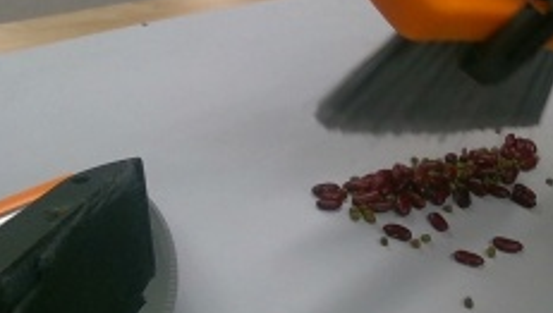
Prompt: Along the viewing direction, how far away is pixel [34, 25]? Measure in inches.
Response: Roughly 19.3 in.

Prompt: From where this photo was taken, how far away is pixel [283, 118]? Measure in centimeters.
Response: Depth: 35.6 cm.

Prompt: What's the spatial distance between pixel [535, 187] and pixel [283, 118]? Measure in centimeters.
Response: Best guess: 17.0 cm.

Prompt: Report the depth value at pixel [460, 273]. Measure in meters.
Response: Roughly 0.245 m from the viewpoint.

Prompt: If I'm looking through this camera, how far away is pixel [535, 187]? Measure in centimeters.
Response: It's 30.5 cm away.

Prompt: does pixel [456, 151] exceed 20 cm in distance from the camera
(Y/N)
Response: Y

